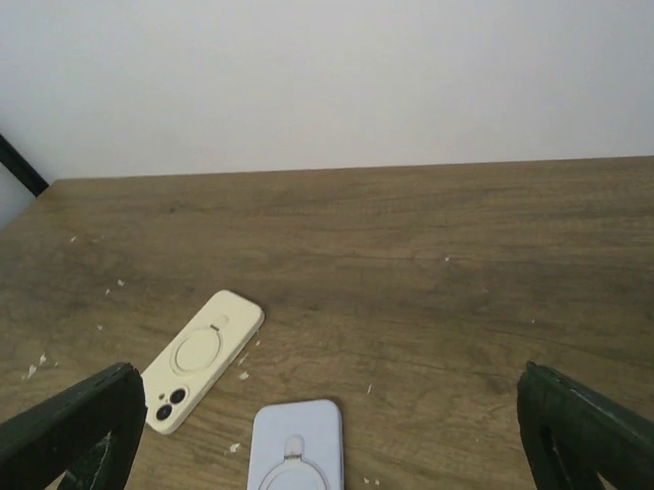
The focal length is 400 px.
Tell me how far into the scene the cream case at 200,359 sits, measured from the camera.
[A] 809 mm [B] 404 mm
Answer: [B] 404 mm
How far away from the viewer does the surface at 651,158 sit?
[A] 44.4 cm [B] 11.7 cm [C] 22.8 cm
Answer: [A] 44.4 cm
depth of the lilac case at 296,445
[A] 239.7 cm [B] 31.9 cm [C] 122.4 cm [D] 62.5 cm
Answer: [B] 31.9 cm
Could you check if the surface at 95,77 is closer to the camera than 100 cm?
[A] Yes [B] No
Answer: [A] Yes
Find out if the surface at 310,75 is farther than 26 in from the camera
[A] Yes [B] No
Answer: [B] No
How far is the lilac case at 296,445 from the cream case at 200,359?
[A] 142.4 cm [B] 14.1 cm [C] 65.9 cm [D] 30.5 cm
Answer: [B] 14.1 cm
